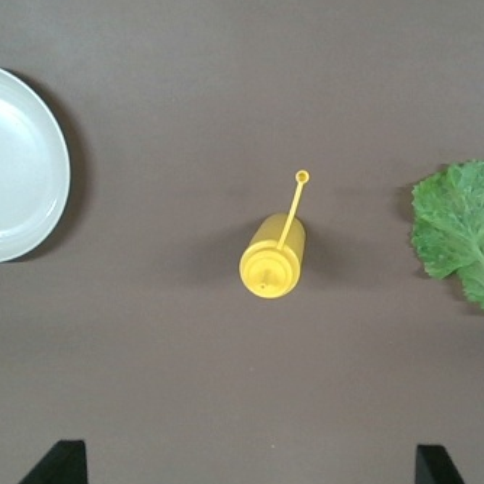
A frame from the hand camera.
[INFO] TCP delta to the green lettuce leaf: right: 184 millimetres, then up: 61 millimetres, then forward: 386 millimetres
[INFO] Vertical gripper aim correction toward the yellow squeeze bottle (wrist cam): up
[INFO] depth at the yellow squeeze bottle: 427 millimetres
